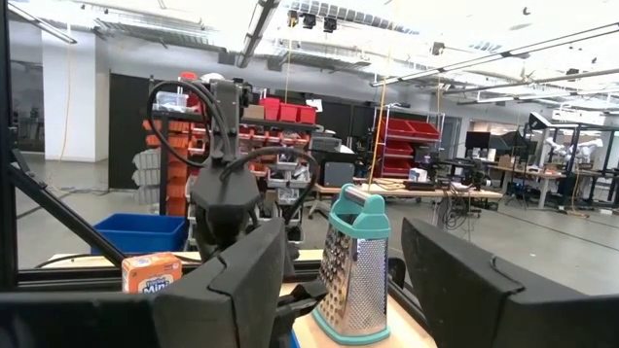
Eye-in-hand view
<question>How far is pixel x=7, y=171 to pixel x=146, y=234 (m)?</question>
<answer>1.64 metres</answer>
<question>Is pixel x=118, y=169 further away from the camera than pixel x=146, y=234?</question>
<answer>yes</answer>
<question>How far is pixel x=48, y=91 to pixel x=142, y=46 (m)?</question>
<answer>1.56 metres</answer>
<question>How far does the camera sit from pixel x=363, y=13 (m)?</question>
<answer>3.88 metres</answer>
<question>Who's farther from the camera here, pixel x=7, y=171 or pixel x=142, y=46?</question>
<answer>pixel x=142, y=46</answer>
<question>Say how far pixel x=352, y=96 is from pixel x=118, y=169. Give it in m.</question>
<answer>3.86 metres</answer>
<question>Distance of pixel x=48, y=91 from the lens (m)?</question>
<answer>4.76 metres</answer>
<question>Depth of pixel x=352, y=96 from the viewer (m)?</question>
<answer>5.60 metres</answer>
